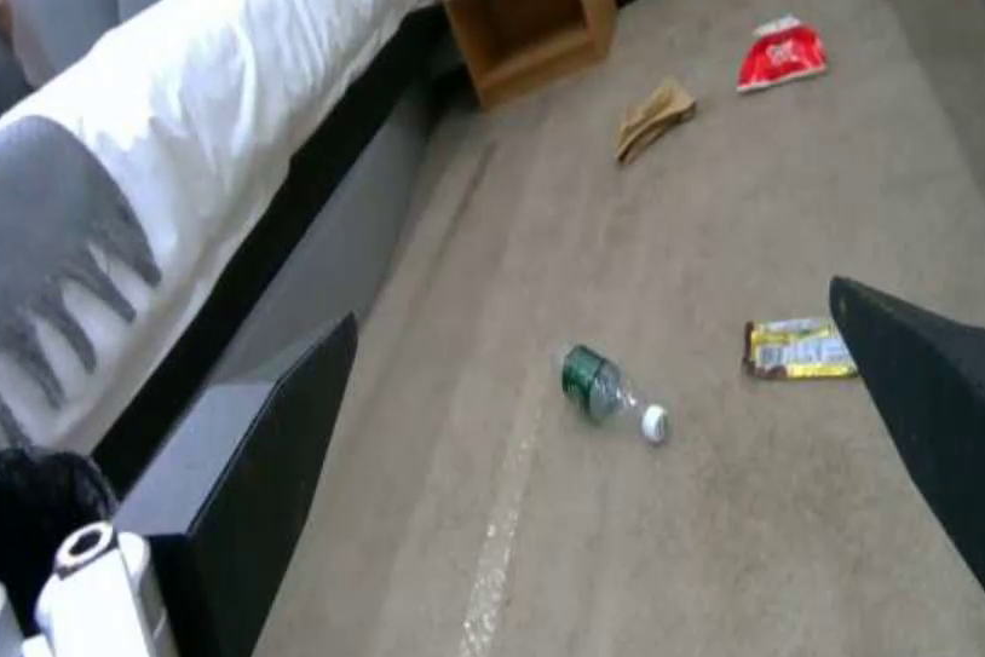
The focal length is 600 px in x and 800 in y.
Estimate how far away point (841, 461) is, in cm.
60.8
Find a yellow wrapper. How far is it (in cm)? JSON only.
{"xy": [801, 349], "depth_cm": 71.7}
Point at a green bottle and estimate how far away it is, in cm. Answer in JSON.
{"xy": [597, 382], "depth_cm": 75.9}
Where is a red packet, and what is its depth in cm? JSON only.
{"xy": [782, 53], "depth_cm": 115.2}
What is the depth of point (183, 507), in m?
0.074
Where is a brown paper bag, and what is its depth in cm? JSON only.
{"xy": [654, 116], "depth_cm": 121.9}
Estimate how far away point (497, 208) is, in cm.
133.7
